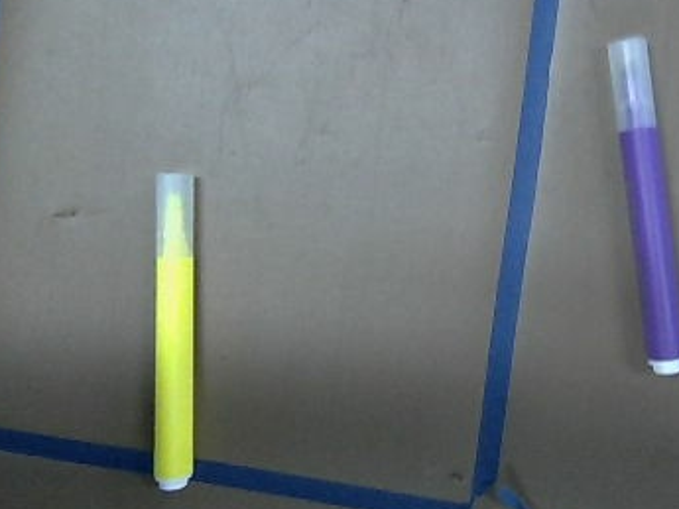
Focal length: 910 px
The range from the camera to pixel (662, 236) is 348 millimetres.
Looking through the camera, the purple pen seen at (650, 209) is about 347 millimetres away.
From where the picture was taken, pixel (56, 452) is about 420 millimetres away.
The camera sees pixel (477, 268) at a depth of 373 millimetres.
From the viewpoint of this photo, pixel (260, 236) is 393 millimetres away.
